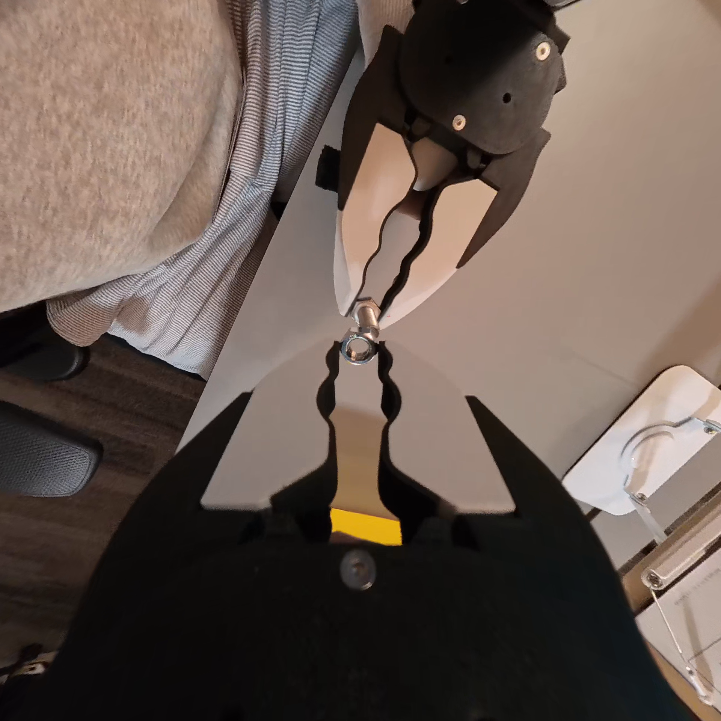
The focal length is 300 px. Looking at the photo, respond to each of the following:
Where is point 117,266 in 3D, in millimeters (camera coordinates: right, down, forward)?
(-160, -61, 199)

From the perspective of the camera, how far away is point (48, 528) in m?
1.256

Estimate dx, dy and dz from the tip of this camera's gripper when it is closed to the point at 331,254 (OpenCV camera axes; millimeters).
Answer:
(-27, -91, 134)

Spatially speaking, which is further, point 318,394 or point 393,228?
point 393,228

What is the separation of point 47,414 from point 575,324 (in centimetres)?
155.9

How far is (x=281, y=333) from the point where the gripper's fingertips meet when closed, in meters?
0.175

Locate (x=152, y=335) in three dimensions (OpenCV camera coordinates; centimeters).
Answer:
(-25.3, -3.1, 36.7)

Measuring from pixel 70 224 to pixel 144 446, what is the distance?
1.275 m

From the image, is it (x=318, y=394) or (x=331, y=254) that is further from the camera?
(x=331, y=254)

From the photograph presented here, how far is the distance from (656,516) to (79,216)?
2.628 feet

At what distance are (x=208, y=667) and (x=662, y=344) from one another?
20.03 inches

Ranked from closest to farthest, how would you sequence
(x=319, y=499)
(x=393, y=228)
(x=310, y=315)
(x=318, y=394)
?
(x=319, y=499)
(x=318, y=394)
(x=393, y=228)
(x=310, y=315)

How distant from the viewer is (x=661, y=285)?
0.335 m

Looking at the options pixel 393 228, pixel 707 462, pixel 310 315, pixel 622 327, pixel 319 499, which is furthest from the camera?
pixel 707 462

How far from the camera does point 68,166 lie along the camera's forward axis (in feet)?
0.535

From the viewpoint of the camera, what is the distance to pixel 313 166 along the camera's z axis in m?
0.252

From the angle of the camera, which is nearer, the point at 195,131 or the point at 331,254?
the point at 195,131

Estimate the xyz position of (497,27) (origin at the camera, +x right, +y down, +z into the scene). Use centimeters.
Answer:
(5.7, -13.9, 12.6)

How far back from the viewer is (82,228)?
167 mm

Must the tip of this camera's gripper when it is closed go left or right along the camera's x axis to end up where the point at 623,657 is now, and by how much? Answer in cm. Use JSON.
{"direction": "right", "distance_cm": 3.9}

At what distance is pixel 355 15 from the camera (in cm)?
25.2

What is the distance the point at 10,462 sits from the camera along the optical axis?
272mm

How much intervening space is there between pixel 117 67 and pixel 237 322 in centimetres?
17.8

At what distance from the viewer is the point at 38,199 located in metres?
0.154

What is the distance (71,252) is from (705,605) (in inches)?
22.57

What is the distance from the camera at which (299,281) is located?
0.284 m

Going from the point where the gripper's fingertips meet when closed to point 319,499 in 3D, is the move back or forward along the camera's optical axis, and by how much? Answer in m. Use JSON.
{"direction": "back", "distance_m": 0.073}
